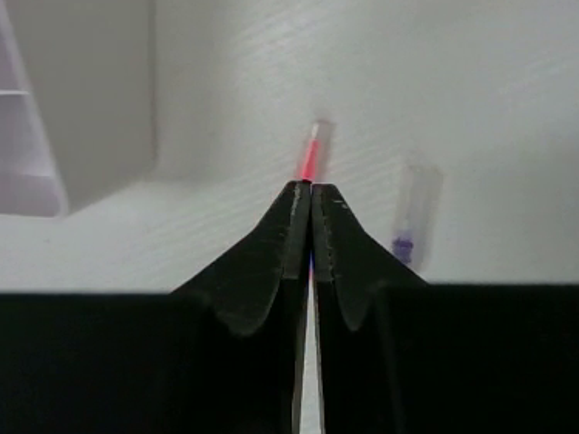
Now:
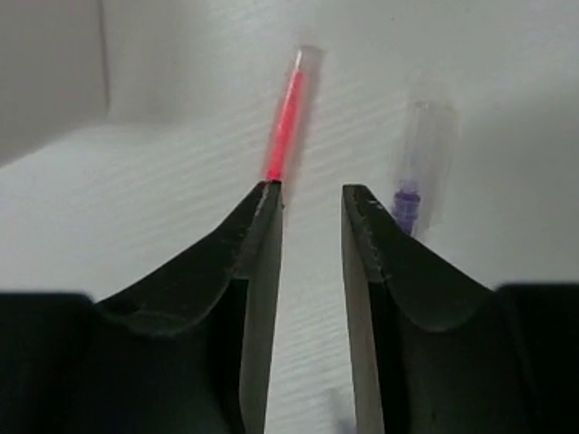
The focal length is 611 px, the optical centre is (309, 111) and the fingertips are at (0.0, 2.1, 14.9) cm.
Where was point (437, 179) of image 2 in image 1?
[427, 229]
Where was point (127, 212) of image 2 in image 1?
[166, 258]
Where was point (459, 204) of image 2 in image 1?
[445, 250]
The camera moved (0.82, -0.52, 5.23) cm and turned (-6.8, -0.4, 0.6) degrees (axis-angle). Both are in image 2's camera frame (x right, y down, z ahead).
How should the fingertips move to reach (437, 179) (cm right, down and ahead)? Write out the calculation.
In image 1: (427, 229)
Lens distortion: small
Corrected for the turn = (427, 229) rotated by (6.8, 0.4, -0.6) degrees = (430, 154)
Shift in y = 154 - 179 = -25 px
Pixels from centre = 154 - 111 = 43 px
Depth = (focal length · move down - pixels from centre · move ahead) / shift = (611 · (-0.52) - 43 · 5.23) / (-25) = (-317.72 - 224.89) / (-25) = -542.61 / (-25) = 21.7 cm
Right of the camera = (x - centre x) · depth / focal length = (437 - 309) · 21.7 / 611 = 4.5 cm
Down from the camera = (y - centre y) · depth / focal length = (179 - 111) · 21.7 / 611 = 2.4 cm
From the fingertips = (right, down, depth) - fingertips = (4.5, 2.4, 21.7) - (0.0, 2.1, 14.9) = (4.5, 0.3, 6.8) cm
Between the fingers? no
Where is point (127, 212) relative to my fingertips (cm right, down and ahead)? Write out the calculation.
In image 1: (166, 258)
Lens distortion: small
Corrected for the turn = (166, 258) rotated by (6.8, 0.4, -0.6) degrees = (175, 184)
Shift in x = 175 - 127 = 48 px
Pixels from centre = 175 - 309 = -134 px
Depth = (focal length · move right - pixels from centre · move ahead) / shift = (611 · 0.82 - (-134) · 5.23) / 48 = (501.02 - (-700.82)) / 48 = 1201.84 / 48 = 25.0 cm
Right of the camera = (x - centre x) · depth / focal length = (127 - 309) · 25.0 / 611 = -7.4 cm
Down from the camera = (y - centre y) · depth / focal length = (212 - 111) · 25.0 / 611 = 4.1 cm
From the fingertips = (right, down, depth) - fingertips = (-7.4, 4.1, 25.0) - (0.0, 2.1, 14.9) = (-7.4, 2.0, 10.1) cm
Between the fingers? no
